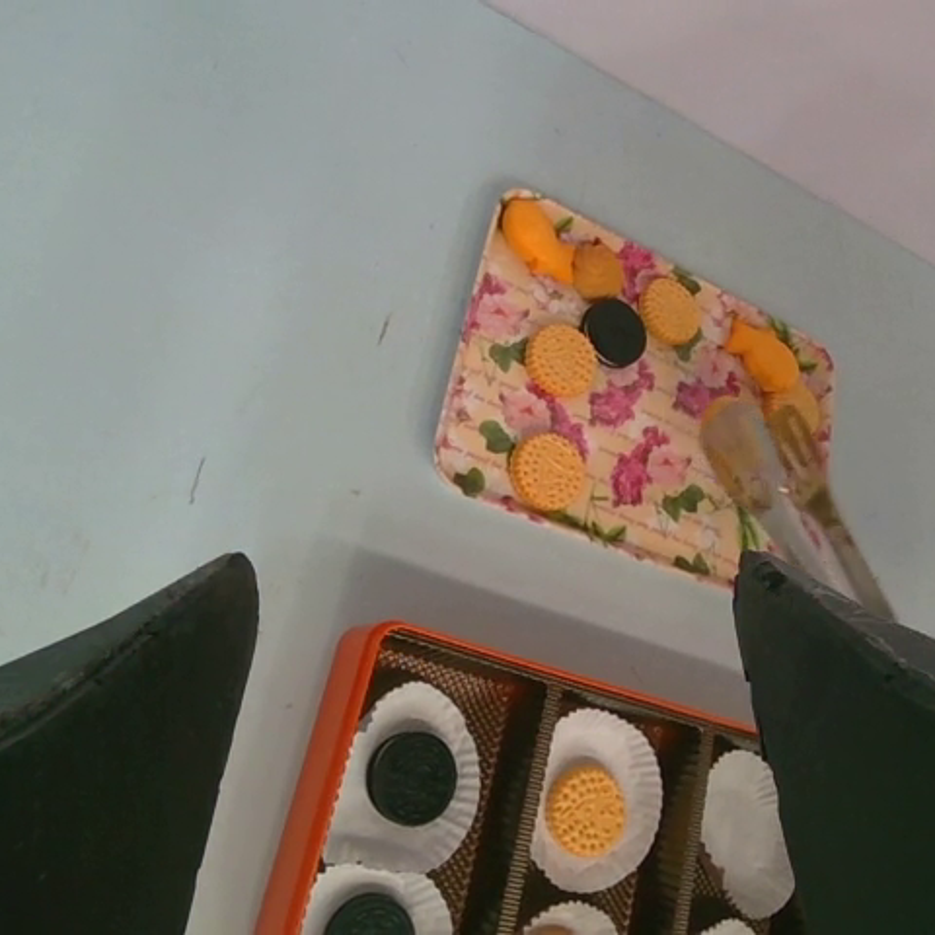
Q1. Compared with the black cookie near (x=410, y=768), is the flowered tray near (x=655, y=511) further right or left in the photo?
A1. right

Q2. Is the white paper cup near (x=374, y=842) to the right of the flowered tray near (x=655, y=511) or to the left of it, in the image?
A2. left

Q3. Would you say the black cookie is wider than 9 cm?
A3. no

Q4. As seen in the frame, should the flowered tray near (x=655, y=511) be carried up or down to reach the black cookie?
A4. down

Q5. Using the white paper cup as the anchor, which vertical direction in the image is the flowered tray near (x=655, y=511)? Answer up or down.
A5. up

